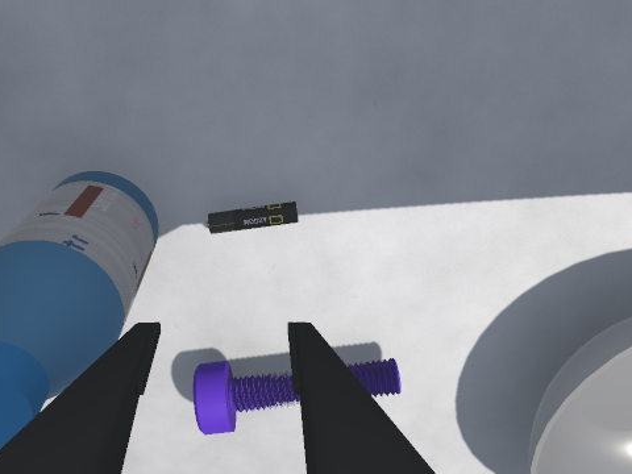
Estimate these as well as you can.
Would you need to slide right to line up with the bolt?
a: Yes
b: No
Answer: a
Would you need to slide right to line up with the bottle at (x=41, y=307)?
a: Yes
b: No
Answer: b
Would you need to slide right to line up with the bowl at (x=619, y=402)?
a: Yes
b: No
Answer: a
